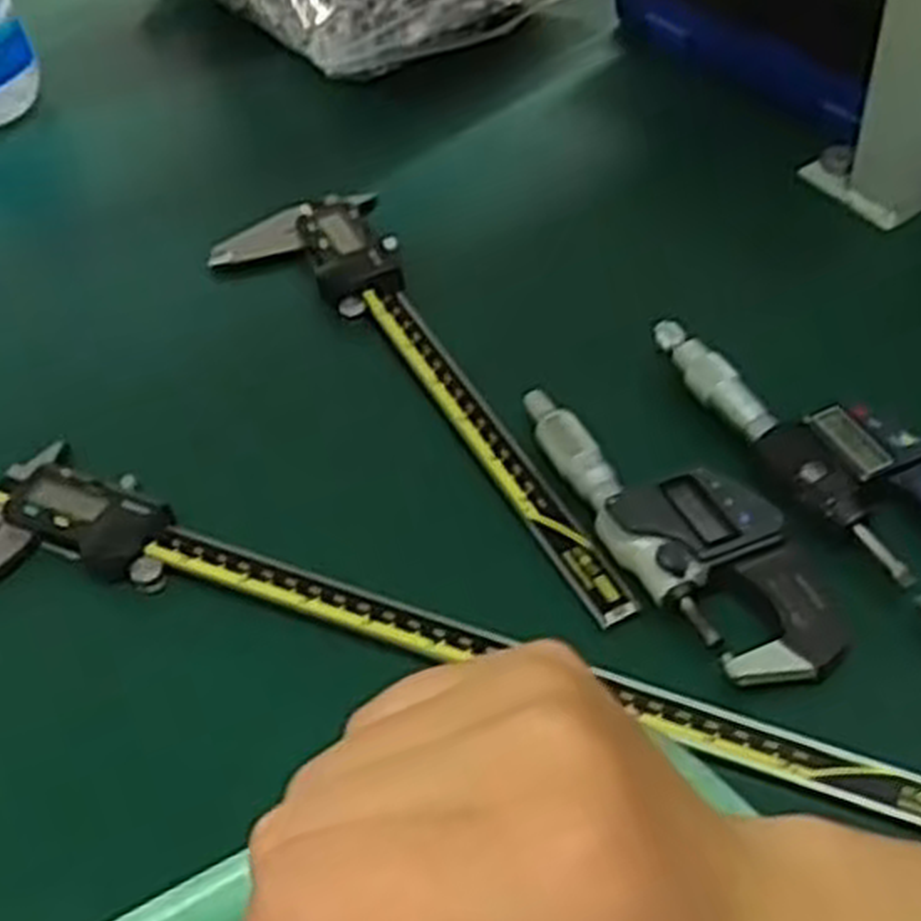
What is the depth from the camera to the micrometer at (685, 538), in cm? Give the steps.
Edges: (534, 389), (823, 678)
True size across the view: about 14.7 cm
Apparent size = sqrt((823 - 534)^2 + (678 - 389)^2) = 409 px
Focal length: about 1170 px
Distance = focal length * true size / apparent size = 1170 * 14.7 / 409 = 42.1 cm
